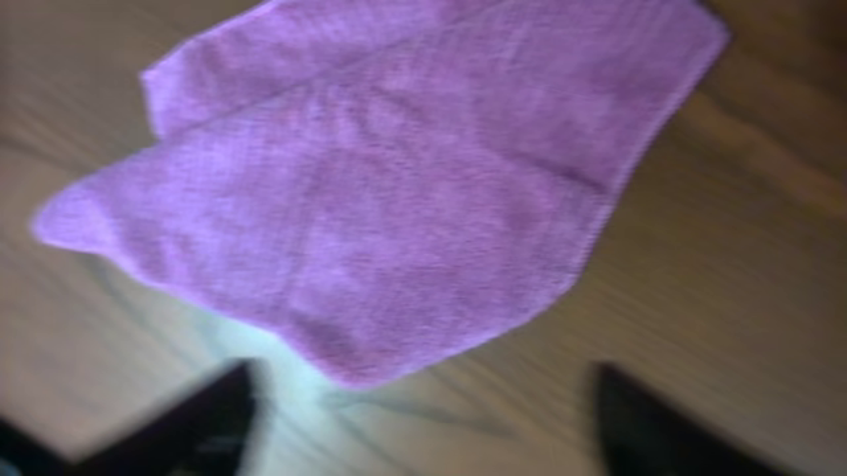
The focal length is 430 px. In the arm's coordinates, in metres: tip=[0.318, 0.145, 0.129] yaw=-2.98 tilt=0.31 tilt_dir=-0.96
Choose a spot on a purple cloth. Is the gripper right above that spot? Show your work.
Purple cloth: at (365, 200)
Where the gripper would land: (456, 263)
Offset right in the picture ≈ -0.049 m
Offset up in the picture ≈ 0.033 m
Picture right, in the arm's axes = (cos(yaw), sin(yaw)) = (cos(-2.98), sin(-2.98)) = (-0.987, -0.161)
Picture up, in the arm's axes = (-sin(yaw), cos(yaw)) = (0.161, -0.987)
Move = offset right * picture right + offset up * picture up = -0.049 * (-0.987, -0.161) + 0.033 * (0.161, -0.987) = (0.054, -0.025) m
Goal = tip + move = (0.318, 0.145) + (0.054, -0.025) = (0.372, 0.120) m
Length of the move = sqrt(0.054^2 + (-0.025)^2) = 0.060 m
Lined up (within 0.02 m)? 0.060 >= 0.02, so no
